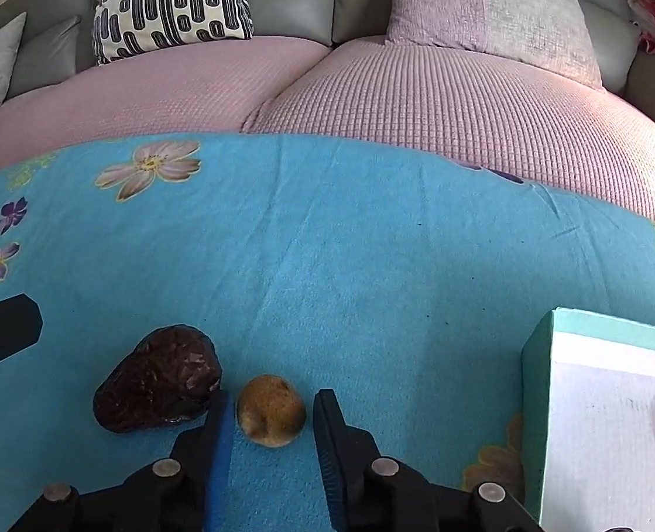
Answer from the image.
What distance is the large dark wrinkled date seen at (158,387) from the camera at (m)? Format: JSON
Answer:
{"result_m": 0.106}
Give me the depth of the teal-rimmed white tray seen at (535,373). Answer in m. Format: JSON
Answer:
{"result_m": 0.115}
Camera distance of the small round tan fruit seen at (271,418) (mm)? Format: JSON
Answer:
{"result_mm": 107}
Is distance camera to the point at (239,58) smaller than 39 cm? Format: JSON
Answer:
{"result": false}
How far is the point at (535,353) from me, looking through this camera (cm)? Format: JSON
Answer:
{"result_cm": 11.9}
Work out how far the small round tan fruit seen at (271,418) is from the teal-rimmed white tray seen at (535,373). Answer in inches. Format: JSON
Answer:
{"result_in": 3.9}
